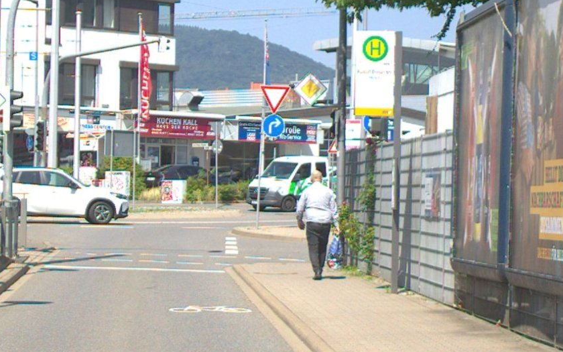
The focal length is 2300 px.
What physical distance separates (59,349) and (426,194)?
12.2 metres

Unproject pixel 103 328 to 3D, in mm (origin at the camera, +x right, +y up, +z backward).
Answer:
(-1822, -1546, -23439)

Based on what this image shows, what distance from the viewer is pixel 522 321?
22.8 meters

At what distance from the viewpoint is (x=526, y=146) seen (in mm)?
22308

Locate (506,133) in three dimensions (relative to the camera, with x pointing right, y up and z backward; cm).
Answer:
(234, 45, -2403)

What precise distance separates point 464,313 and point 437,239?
530cm

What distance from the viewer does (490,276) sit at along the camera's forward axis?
25.3m

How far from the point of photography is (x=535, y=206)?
22.0 meters

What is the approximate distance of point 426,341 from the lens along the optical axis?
68.4ft

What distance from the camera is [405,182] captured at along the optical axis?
34.6 meters

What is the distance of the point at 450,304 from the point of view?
86.9ft

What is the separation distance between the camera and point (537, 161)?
72.5ft

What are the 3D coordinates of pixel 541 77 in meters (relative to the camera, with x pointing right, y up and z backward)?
(2.48, 0.93, -22.03)

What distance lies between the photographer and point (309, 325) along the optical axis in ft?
78.3

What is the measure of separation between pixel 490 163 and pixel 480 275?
1.64m
